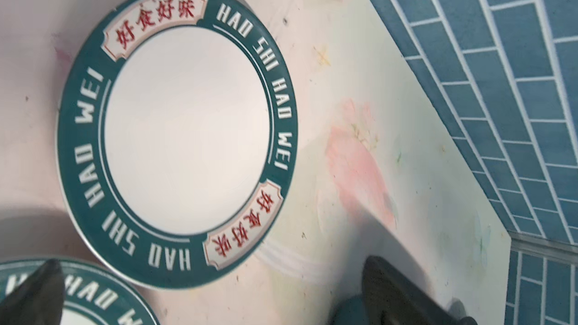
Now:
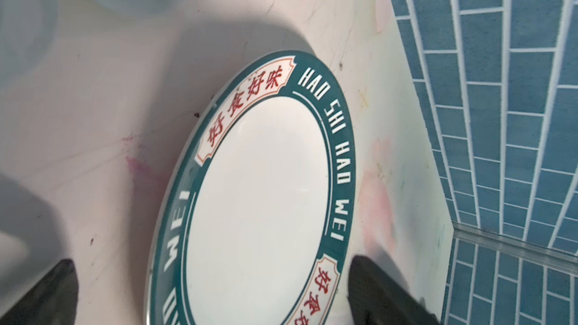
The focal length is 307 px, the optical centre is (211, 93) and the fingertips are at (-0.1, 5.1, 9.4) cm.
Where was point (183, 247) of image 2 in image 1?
[100, 117]
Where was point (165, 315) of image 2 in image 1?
[76, 157]
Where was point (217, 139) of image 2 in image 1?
[130, 45]
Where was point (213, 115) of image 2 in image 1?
[115, 18]
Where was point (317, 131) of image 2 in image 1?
[248, 65]
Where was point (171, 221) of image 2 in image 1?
[81, 88]
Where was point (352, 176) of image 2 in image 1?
[293, 112]
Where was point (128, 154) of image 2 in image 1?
[56, 45]
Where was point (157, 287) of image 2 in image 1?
[65, 131]
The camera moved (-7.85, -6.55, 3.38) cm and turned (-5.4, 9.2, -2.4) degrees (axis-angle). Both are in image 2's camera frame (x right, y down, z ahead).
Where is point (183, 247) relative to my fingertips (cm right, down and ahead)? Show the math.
Match in image 1: (100, 117)
Lens distortion: small
Without the rotation = (100, 117) rotated by (5.4, -9.2, 2.4) degrees = (40, 83)
Shift in y = 83 - 247 = -164 px
Pixels from centre = 83 - 93 = -10 px
Depth = (focal length * move down - pixels from centre * move ahead) / shift = (307 * (-6.55) - (-10) * 3.38) / (-164) = (-2010.85 - (-33.8)) / (-164) = -1977.05 / (-164) = 12.1 cm
Right of the camera ≈ -1.1 cm
Down from the camera ≈ 5.6 cm
Offset = (right, down, depth) - fingertips = (-1.1, 5.6, 12.1) - (-0.1, 5.1, 9.4) = (-1.0, 0.5, 2.7) cm
Between the fingers? no
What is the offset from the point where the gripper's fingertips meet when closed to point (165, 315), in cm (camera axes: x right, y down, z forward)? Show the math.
Match in image 1: (76, 157)
Lens distortion: small
Without the rotation = (76, 157) rotated by (5.4, -9.2, 2.4) degrees = (13, 124)
Shift in y = 124 - 315 = -191 px
Pixels from centre = 124 - 93 = 31 px
Depth = (focal length * move down - pixels from centre * move ahead) / shift = (307 * (-6.55) - 31 * 3.38) / (-191) = (-2010.85 - 104.78) / (-191) = -2115.63 / (-191) = 11.1 cm
Right of the camera ≈ -1.7 cm
Down from the camera ≈ 7.5 cm
Offset = (right, down, depth) - fingertips = (-1.7, 7.5, 11.1) - (-0.1, 5.1, 9.4) = (-1.6, 2.4, 1.7) cm
Between the fingers? no
